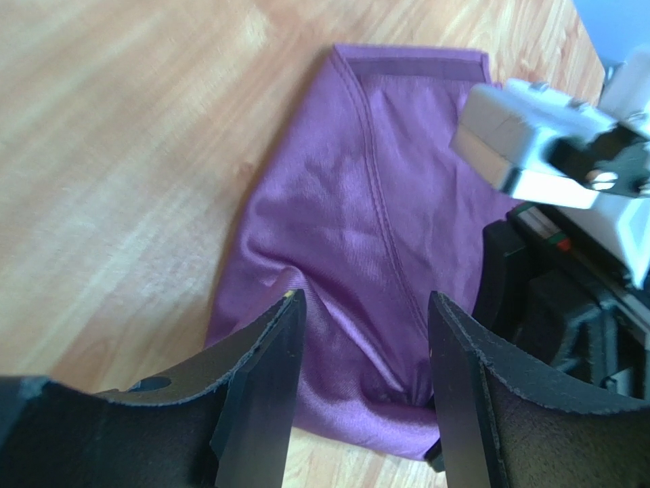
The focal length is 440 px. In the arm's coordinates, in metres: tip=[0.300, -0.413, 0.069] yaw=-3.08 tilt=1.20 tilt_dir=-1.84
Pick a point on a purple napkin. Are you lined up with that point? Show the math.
Purple napkin: at (370, 211)
Where the gripper would land if lowered straight down: (285, 311)
Gap right in the image: about 0.046 m
Gap up in the image: about 0.054 m
Image right, in the arm's axes = (cos(yaw), sin(yaw)) = (cos(-3.08), sin(-3.08)) = (-0.998, -0.062)
Image up, in the arm's axes = (-sin(yaw), cos(yaw)) = (0.062, -0.998)
Move = gap right * image right + gap up * image up = 0.046 * (-0.998, -0.062) + 0.054 * (0.062, -0.998) = (-0.043, -0.057) m
New position = tip + move = (0.300, -0.413) + (-0.043, -0.057) = (0.257, -0.470) m
Distance to move = sqrt((-0.043)^2 + (-0.057)^2) = 0.071 m
Lined up (within 0.02 m)? 0.071 >= 0.02, so no
